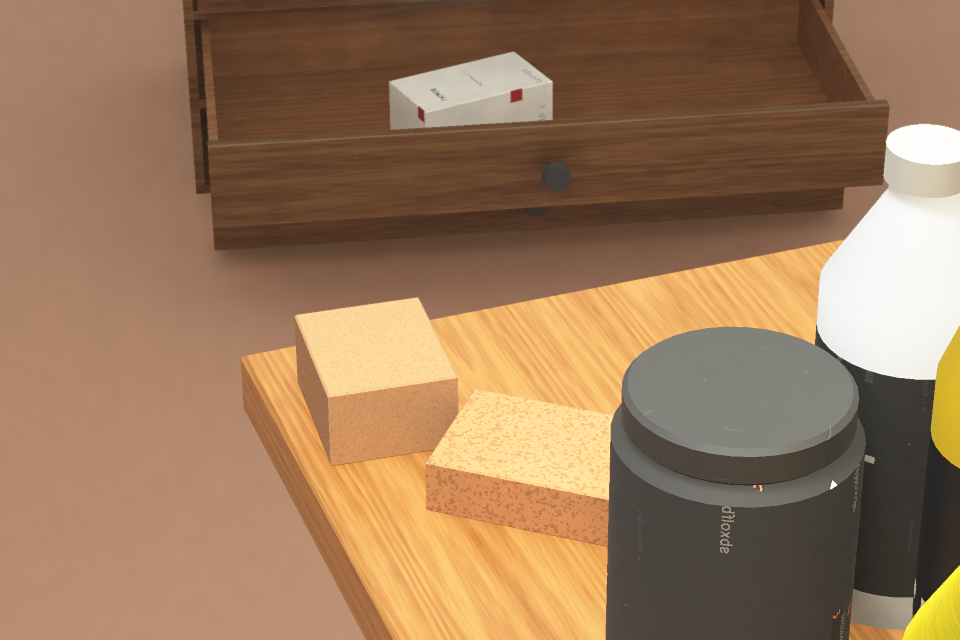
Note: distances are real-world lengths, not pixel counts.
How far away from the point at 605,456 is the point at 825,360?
0.139m

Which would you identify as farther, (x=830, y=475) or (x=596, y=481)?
(x=596, y=481)

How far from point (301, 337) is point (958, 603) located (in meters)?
0.550

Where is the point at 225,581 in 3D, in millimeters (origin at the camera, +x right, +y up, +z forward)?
(-206, -212, 2103)

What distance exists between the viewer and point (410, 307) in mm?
1097

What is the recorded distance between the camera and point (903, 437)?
36.20 inches

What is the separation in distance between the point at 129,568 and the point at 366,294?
471mm

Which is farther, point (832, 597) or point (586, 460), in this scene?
point (586, 460)

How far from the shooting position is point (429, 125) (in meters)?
2.439

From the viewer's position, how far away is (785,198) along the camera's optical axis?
2592mm

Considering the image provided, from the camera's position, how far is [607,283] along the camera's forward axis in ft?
8.221

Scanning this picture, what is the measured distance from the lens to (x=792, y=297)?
1.170 metres

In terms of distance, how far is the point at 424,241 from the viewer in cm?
257.8

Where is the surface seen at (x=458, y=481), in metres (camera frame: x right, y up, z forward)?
(-0.008, -0.063, 1.017)

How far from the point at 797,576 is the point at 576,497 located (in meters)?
0.136

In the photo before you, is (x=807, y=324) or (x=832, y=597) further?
(x=807, y=324)

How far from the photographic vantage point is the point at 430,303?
2476 mm
